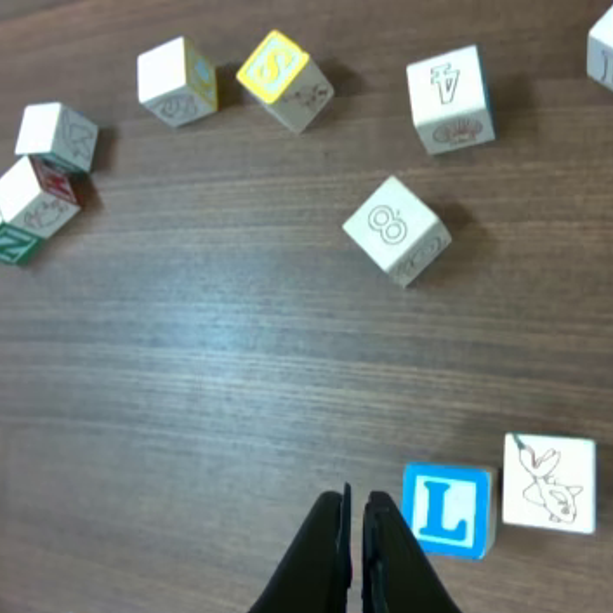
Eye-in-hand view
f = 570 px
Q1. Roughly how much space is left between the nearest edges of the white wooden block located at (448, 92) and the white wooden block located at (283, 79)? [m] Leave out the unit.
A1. 0.049

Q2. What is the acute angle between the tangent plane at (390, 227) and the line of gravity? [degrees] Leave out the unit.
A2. 84

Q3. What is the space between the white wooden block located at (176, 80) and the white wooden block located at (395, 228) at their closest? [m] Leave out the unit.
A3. 0.123

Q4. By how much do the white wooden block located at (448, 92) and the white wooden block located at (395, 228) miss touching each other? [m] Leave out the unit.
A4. 0.023

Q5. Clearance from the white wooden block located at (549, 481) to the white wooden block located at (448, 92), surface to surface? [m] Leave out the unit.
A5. 0.125

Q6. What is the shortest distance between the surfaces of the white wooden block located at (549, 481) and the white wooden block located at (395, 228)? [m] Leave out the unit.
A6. 0.076

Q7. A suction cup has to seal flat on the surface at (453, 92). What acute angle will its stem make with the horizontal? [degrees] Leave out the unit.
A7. 86

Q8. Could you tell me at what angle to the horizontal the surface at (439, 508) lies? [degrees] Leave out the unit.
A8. 2

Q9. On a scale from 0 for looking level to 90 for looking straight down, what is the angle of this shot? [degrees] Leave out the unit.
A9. 61

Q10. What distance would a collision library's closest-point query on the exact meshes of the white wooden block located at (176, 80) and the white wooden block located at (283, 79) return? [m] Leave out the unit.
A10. 0.033

